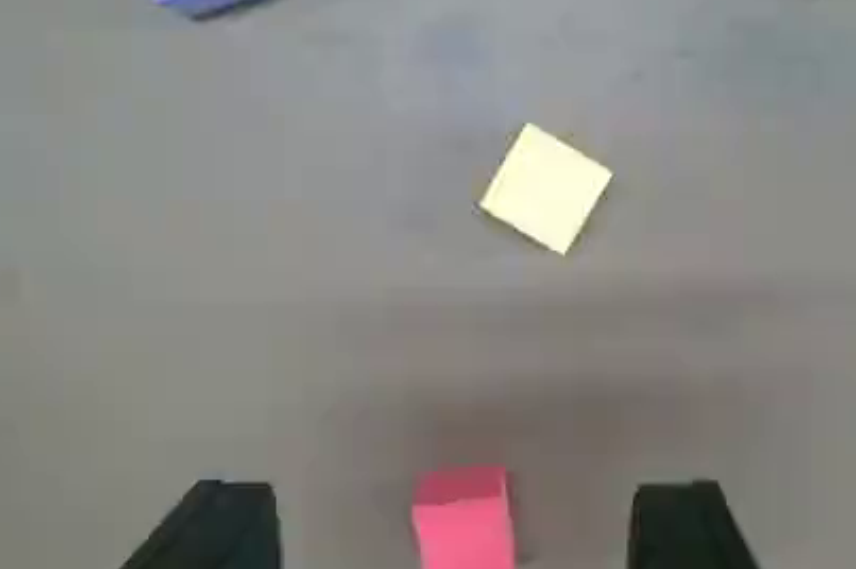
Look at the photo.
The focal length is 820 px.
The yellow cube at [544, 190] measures 6.1cm across.
